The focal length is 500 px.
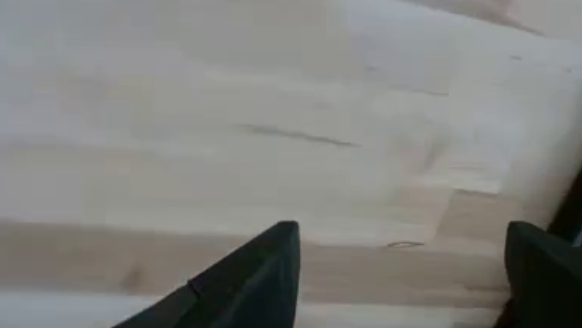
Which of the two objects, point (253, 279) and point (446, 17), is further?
point (446, 17)

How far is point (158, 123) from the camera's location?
0.733 ft

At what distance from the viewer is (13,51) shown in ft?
0.662

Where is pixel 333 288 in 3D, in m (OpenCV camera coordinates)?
(0.025, 0.073, 0.289)

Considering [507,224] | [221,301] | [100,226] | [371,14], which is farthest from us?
[507,224]

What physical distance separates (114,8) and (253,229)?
0.121 m

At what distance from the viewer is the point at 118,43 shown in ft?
0.669

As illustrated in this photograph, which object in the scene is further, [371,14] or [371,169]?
[371,169]

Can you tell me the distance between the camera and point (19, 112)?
0.215m

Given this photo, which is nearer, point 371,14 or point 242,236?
point 371,14

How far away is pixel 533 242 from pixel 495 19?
0.516 feet

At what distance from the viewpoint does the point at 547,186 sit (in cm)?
26.8

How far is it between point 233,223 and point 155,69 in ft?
0.281

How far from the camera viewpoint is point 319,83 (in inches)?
8.70

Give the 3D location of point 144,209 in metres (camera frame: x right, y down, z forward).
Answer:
(-0.068, 0.021, 0.246)

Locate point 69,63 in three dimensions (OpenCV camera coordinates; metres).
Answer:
(-0.085, -0.039, 0.206)

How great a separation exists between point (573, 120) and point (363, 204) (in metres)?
0.122

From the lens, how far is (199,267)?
269 mm

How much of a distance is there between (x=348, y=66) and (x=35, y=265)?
0.581ft

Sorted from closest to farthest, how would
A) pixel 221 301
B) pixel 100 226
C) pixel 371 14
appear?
pixel 221 301 → pixel 371 14 → pixel 100 226

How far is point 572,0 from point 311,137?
0.137 m

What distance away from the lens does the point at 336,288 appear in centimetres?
29.0

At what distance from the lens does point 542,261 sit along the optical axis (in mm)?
82
